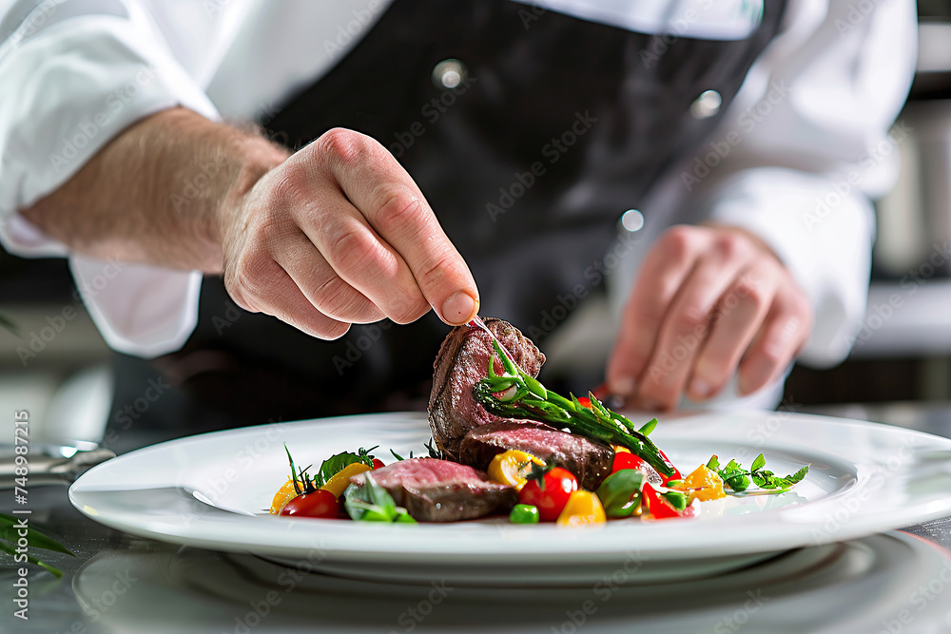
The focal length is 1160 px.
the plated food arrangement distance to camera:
0.489m.
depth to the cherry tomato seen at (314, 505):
0.462m.
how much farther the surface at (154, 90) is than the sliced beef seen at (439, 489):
0.242m.
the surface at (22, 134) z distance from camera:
0.712m.
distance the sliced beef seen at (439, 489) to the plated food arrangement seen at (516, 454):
0.047m.
